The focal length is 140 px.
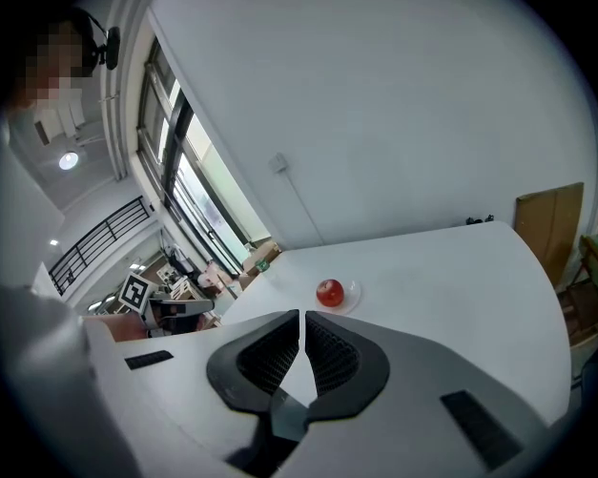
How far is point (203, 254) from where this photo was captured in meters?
2.98

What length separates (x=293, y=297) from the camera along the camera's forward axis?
1.718 feet

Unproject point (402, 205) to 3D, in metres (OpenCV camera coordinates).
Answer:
(0.431, -0.141, 0.520)

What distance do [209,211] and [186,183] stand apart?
0.65 meters

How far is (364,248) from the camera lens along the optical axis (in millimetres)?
527

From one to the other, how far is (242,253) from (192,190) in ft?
3.97

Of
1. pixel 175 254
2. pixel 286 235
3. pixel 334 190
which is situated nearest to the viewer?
pixel 334 190

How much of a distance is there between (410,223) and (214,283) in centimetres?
307.1

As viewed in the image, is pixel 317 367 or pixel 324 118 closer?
pixel 317 367

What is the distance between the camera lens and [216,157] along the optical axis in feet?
4.03

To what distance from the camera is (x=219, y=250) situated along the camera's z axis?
2212 millimetres

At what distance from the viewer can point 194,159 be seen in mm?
1377

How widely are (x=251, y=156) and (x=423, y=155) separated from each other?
830mm

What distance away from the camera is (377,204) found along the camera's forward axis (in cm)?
57.5

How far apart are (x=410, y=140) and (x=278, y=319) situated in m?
0.65

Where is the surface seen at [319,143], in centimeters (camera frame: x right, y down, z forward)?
(8.4, -41.0, 55.1)

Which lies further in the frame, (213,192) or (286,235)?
(213,192)

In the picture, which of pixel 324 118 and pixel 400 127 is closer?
pixel 400 127

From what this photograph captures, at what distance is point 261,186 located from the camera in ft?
2.71

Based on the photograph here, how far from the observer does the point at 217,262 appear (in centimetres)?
256.9

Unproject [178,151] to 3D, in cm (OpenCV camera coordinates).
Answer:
(-160.3, -116.3, 142.3)

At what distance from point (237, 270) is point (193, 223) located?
125.0cm

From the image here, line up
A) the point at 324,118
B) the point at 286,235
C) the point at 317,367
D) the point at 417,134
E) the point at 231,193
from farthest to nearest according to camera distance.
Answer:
the point at 231,193 → the point at 286,235 → the point at 324,118 → the point at 417,134 → the point at 317,367
